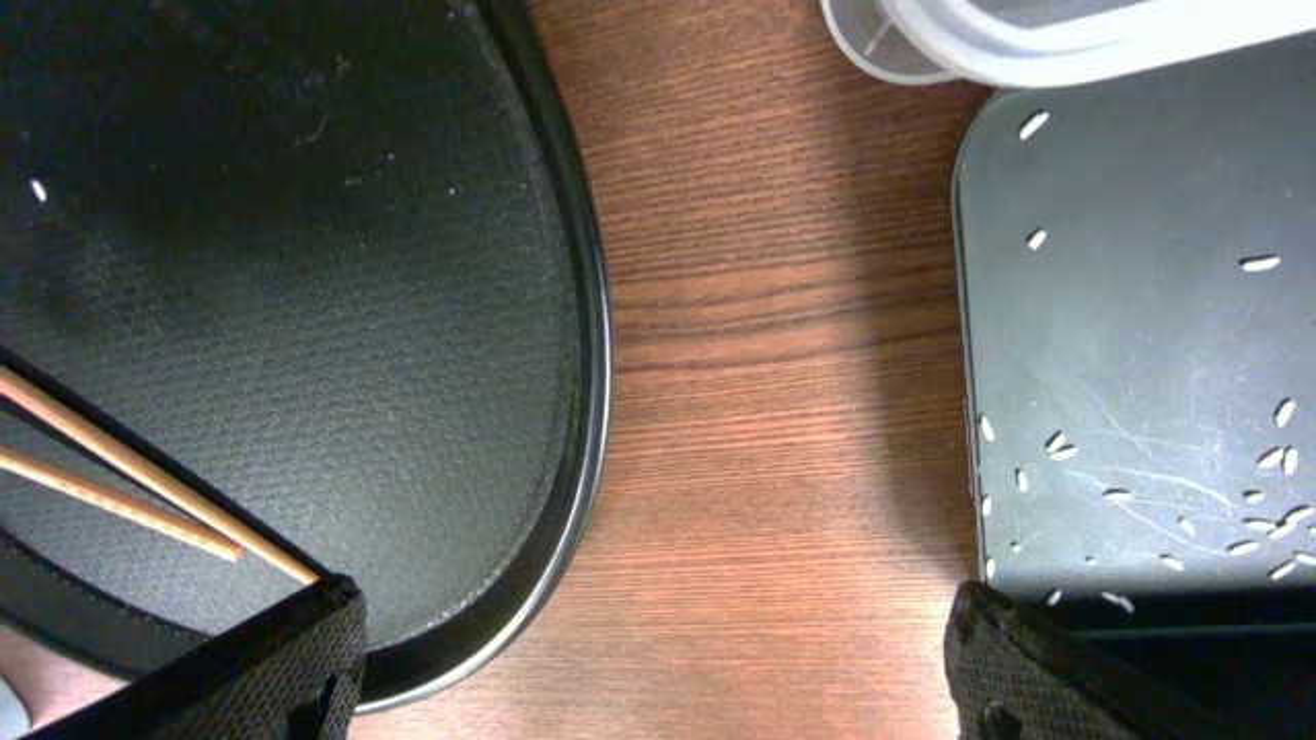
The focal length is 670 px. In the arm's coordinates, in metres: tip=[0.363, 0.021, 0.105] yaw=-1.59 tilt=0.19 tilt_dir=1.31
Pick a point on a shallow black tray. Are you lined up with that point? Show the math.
Shallow black tray: at (303, 294)
Spot straight below the gripper: (725, 346)
Error right in the picture ≈ -0.136 m
Error up in the picture ≈ 0.009 m
Picture right, in the arm's axes = (cos(yaw), sin(yaw)) = (cos(-1.59), sin(-1.59)) = (-0.019, -1.000)
Picture up, in the arm's axes = (-sin(yaw), cos(yaw)) = (1.000, -0.019)
Move = error right * picture right + error up * picture up = -0.136 * (-0.019, -1.000) + 0.009 * (1.000, -0.019) = (0.012, 0.136) m
Target = tip + move = (0.363, 0.021) + (0.012, 0.136) = (0.375, 0.157) m
Length of the move = sqrt(0.012^2 + 0.136^2) = 0.137 m
Lined up (within 0.02 m)? 0.137 >= 0.02, so no
